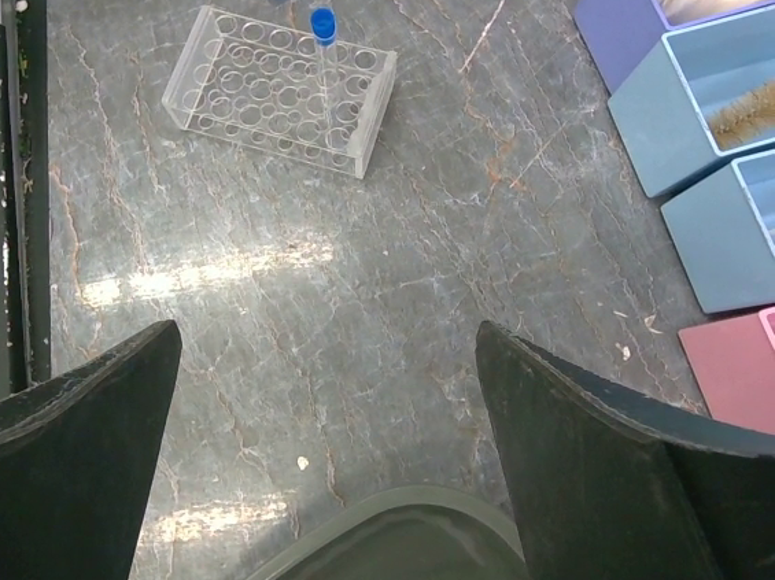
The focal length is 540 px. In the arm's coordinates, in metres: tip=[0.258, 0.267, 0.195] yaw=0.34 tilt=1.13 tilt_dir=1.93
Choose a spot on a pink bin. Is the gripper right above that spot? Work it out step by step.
Pink bin: at (730, 351)
Going straight down, the gripper lands at: (336, 377)
Offset right in the picture ≈ 0.206 m
Offset up in the picture ≈ 0.009 m
Picture right, in the arm's axes = (cos(yaw), sin(yaw)) = (cos(0.34), sin(0.34)) = (0.943, 0.333)
Picture up, in the arm's axes = (-sin(yaw), cos(yaw)) = (-0.333, 0.943)
Move = offset right · picture right + offset up · picture up = 0.206 · (0.943, 0.333) + 0.009 · (-0.333, 0.943) = (0.191, 0.077) m
New position = tip + move = (0.258, 0.267) + (0.191, 0.077) = (0.449, 0.344) m
Distance to move = √(0.191² + 0.077²) = 0.206 m
Lined up (within 0.02 m)? 0.206 ≥ 0.02, so no
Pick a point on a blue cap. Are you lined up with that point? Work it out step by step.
Blue cap: at (323, 15)
Going straight down, the gripper lands at: (336, 377)
Offset right in the picture ≈ -0.006 m
Offset up in the picture ≈ 0.182 m
Picture right, in the arm's axes = (cos(yaw), sin(yaw)) = (cos(0.34), sin(0.34)) = (0.943, 0.333)
Picture up, in the arm's axes = (-sin(yaw), cos(yaw)) = (-0.333, 0.943)
Move = offset right · picture right + offset up · picture up = -0.006 · (0.943, 0.333) + 0.182 · (-0.333, 0.943) = (-0.066, 0.170) m
New position = tip + move = (0.258, 0.267) + (-0.066, 0.170) = (0.192, 0.437) m
Distance to move = √((-0.066)² + 0.170²) = 0.182 m
Lined up (within 0.02 m)? 0.182 ≥ 0.02, so no
